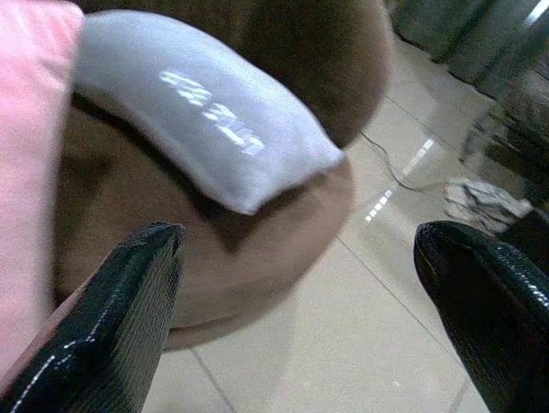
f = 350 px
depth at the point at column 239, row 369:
76cm
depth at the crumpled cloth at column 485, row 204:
137cm
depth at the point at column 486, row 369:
8cm
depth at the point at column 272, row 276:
54cm
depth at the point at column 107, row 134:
50cm
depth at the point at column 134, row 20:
47cm
